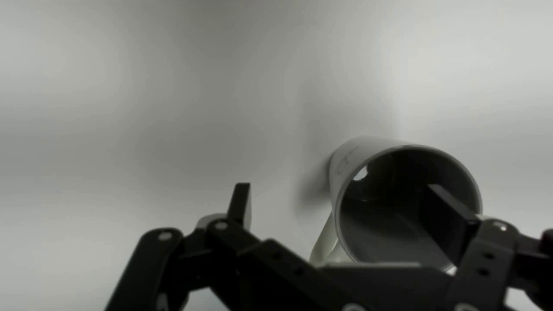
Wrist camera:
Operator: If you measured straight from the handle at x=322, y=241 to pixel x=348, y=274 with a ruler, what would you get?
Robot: Somewhere around 0.160 meters.
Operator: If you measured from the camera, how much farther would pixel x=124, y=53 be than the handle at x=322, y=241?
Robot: About 0.046 meters further away.
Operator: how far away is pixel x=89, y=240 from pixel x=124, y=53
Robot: Best guess: 0.197 meters.
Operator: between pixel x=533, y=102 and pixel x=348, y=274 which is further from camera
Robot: Looks like pixel x=533, y=102.
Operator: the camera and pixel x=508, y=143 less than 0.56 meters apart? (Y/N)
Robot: Y.
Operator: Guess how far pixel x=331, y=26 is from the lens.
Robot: 0.282 meters.
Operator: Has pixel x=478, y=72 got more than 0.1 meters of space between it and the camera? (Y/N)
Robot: Y.
